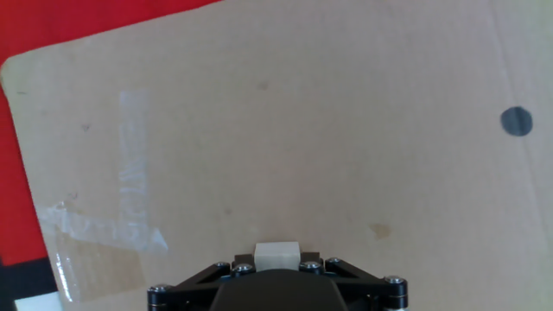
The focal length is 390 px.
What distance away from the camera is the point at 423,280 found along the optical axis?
0.921ft

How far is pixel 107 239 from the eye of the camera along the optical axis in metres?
0.284

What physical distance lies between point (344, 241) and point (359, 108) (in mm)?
96

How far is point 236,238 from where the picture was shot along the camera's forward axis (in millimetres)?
282

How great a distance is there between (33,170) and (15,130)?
0.032 m

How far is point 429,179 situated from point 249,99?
140 mm

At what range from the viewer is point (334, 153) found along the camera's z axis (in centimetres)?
27.9

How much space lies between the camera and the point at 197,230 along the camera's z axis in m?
0.282

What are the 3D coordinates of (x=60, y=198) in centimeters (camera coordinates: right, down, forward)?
(-15.9, 2.7, 28.4)

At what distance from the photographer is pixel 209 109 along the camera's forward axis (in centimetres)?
28.0

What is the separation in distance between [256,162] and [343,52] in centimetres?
10.0

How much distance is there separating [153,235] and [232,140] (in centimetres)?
9.0

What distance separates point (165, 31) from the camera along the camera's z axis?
279 millimetres

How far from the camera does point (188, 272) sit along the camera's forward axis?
0.284 m

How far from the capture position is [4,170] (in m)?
0.286

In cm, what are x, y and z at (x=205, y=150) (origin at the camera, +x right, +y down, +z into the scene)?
(-5.4, -0.7, 28.1)

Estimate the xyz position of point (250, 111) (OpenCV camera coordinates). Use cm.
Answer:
(-2.1, -3.6, 27.9)

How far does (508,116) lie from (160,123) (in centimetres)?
24.7
